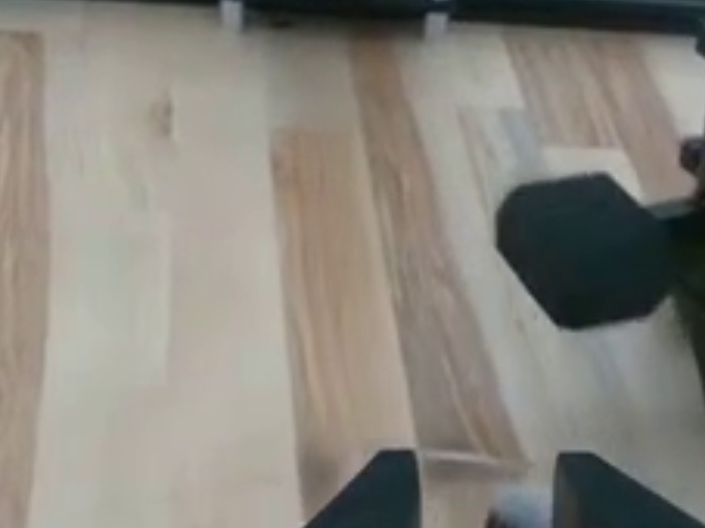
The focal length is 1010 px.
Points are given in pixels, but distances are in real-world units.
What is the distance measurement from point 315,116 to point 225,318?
13.1 cm

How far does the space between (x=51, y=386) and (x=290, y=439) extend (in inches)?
3.31

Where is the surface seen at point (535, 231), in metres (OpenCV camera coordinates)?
(0.055, -0.010, 0.303)

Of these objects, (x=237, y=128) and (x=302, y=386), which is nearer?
(x=302, y=386)

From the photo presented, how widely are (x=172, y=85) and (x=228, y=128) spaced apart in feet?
0.13

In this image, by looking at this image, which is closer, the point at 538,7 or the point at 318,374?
the point at 318,374

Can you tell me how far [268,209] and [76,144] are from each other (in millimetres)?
88

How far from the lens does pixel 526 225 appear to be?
30.6cm

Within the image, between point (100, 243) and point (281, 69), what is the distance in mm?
143

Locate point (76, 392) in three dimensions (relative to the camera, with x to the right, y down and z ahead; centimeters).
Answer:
(-9.4, 4.5, 34.9)

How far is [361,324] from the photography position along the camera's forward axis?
0.39m

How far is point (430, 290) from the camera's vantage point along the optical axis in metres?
0.41

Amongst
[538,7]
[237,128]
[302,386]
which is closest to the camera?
[302,386]

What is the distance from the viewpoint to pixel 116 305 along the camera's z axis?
0.38 metres

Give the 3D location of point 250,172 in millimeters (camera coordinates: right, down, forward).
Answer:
(-43, -39, 440)

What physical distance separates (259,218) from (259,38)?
130 mm

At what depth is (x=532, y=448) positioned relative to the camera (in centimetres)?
35.8

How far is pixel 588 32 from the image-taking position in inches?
21.91

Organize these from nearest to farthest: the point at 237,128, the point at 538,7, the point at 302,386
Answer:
the point at 302,386
the point at 237,128
the point at 538,7

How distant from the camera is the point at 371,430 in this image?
355mm

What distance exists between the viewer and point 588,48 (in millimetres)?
546

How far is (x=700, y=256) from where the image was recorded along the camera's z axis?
12.50 inches
